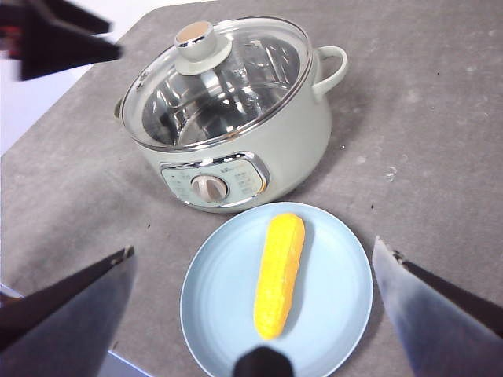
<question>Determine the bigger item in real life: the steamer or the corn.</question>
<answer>the steamer</answer>
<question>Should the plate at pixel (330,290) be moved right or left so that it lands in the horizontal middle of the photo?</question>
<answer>left</answer>
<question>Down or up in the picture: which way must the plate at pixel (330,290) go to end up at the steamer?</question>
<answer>up</answer>
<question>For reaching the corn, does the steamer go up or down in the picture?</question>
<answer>down</answer>
